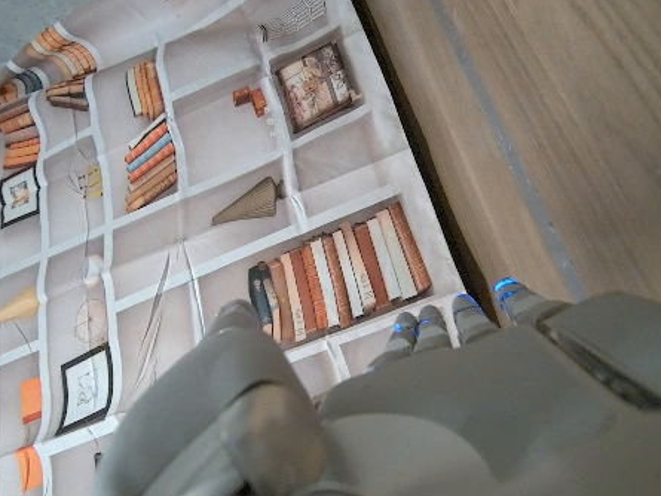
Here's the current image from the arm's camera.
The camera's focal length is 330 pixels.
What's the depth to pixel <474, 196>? The depth is 35.9 centimeters.
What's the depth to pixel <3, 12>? The depth is 82.1 centimeters.
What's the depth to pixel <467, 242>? The depth is 43.8 centimeters.
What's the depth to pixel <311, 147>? The depth is 55.8 centimeters.
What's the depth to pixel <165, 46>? The depth is 72.4 centimeters.
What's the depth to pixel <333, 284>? The depth is 46.9 centimeters.
